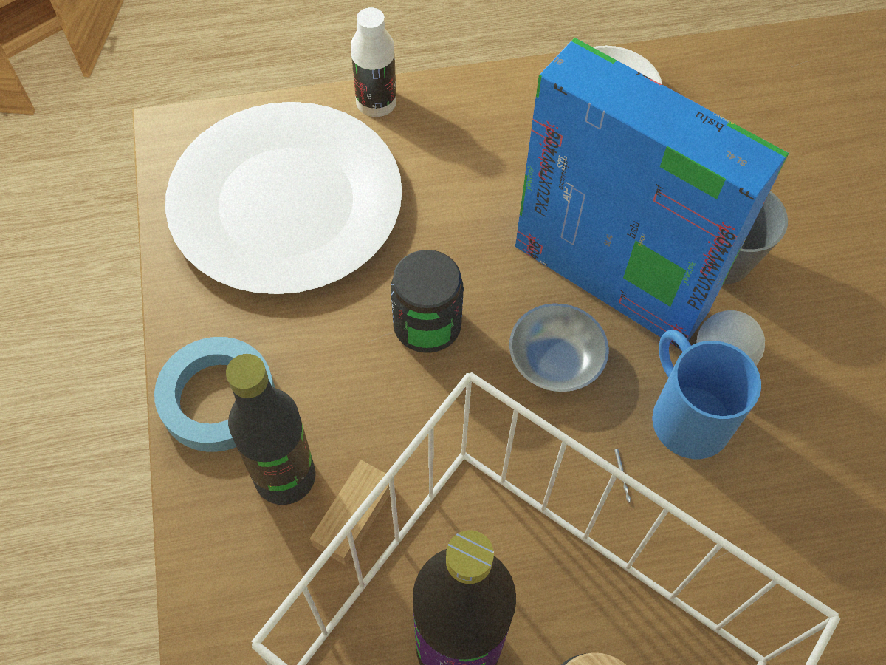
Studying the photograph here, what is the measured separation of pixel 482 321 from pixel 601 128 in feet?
0.887

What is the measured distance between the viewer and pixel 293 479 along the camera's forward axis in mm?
897

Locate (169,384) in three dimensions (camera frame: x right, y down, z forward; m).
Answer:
(-0.272, 0.052, 0.976)

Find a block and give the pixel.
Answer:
(345, 509)

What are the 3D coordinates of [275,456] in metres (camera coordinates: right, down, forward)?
(-0.143, 0.105, 0.835)

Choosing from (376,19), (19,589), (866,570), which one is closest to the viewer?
(866,570)

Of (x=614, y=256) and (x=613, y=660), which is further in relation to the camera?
(x=614, y=256)

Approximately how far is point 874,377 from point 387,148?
581 mm

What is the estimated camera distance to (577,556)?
923 mm

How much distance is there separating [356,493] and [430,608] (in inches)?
9.64

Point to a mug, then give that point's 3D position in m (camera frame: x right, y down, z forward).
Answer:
(709,389), at (0.270, 0.058, 0.996)

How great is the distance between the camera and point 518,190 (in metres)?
1.123

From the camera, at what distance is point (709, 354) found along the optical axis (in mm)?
938

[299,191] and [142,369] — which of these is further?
[142,369]

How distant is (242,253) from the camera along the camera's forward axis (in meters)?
1.070

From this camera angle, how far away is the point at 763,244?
1048 mm

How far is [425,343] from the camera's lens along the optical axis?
3.275ft

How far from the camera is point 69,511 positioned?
70.70 inches

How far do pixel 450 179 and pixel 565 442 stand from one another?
0.445 metres
